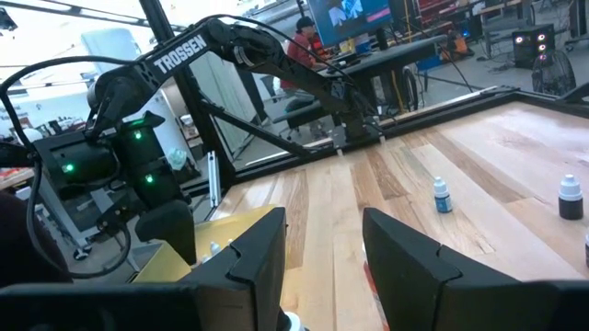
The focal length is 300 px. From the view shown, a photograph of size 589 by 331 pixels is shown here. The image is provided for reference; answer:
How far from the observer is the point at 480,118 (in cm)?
67.3

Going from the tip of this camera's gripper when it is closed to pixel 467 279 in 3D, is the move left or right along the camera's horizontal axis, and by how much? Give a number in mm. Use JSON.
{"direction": "right", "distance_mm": 23}

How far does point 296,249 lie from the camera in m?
0.432

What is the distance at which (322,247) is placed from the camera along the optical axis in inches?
16.47

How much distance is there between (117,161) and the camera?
367 mm

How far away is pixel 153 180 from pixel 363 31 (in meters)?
1.163

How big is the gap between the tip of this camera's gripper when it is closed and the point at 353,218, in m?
0.371

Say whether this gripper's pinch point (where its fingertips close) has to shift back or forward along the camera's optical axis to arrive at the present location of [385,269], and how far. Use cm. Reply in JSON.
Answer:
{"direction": "back", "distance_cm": 2.5}

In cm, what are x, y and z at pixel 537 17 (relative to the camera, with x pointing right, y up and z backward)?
(289.1, 176.9, -350.8)

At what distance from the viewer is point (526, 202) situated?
37.6cm

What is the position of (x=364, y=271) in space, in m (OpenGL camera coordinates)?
(0.083, -0.124, -0.349)

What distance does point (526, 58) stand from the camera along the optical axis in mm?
3169

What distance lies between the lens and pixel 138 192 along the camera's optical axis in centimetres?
37.4

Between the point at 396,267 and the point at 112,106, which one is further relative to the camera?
the point at 112,106

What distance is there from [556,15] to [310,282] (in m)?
4.593

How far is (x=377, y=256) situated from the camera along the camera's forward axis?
0.295 feet

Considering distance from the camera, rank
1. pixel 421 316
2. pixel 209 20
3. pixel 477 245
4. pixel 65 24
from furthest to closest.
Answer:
pixel 65 24 > pixel 209 20 > pixel 477 245 > pixel 421 316

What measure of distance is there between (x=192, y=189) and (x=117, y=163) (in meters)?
0.463

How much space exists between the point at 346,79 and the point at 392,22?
75.0 centimetres

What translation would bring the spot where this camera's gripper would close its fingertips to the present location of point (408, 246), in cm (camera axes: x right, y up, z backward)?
(1.7, -0.1, 3.7)

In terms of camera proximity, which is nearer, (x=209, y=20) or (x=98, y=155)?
(x=98, y=155)

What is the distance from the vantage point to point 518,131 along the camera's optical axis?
55.8 cm

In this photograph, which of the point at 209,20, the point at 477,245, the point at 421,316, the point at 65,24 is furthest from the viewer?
the point at 65,24

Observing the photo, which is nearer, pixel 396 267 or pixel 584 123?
pixel 396 267

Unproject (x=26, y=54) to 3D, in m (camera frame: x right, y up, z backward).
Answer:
(-2.928, 1.222, -3.222)

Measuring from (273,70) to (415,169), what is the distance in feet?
1.055

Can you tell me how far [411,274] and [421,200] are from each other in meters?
0.419
